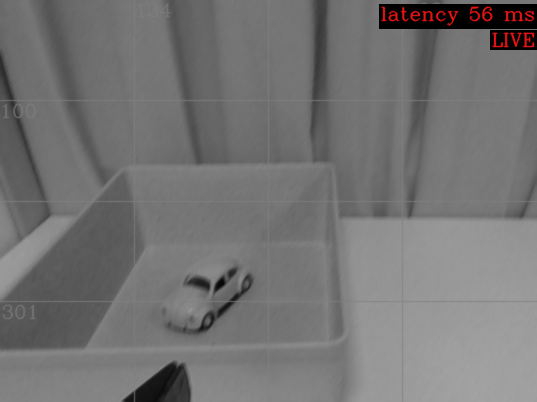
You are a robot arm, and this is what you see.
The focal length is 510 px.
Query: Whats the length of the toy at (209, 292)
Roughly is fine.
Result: Roughly 9 centimeters at its longest.
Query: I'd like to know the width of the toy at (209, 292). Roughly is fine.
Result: I'd estimate 5 centimeters.
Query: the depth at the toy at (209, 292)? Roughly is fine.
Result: I'd say 48 centimeters.
